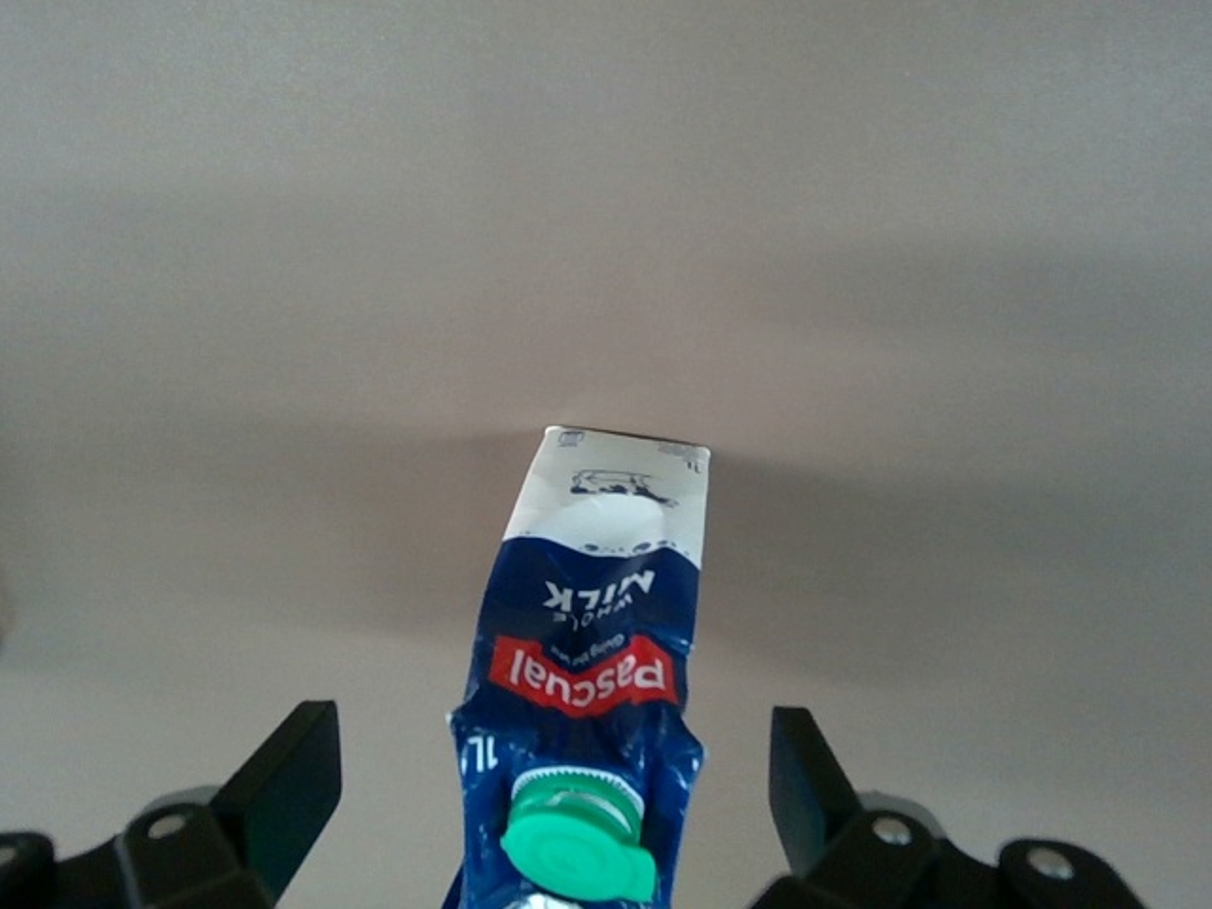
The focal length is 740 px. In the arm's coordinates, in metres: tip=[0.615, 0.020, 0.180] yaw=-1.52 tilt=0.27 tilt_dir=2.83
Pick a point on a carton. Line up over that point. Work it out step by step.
Carton: at (597, 646)
Spot straight below the gripper: (586, 611)
Offset right in the picture ≈ 0.005 m
Offset up in the picture ≈ -0.001 m
Picture right, in the arm's axes = (cos(yaw), sin(yaw)) = (cos(-1.52), sin(-1.52)) = (0.051, -0.999)
Picture up, in the arm's axes = (-sin(yaw), cos(yaw)) = (0.999, 0.051)
Move = offset right * picture right + offset up * picture up = 0.005 * (0.051, -0.999) + (-0.001) * (0.999, 0.051) = (-0.001, -0.005) m
Target = tip + move = (0.615, 0.020) + (-0.001, -0.005) = (0.614, 0.015) m
Distance to move = sqrt((-0.001)^2 + (-0.005)^2) = 0.005 m
Already lined up (within 0.02 m)? 0.005 < 0.02, so yes
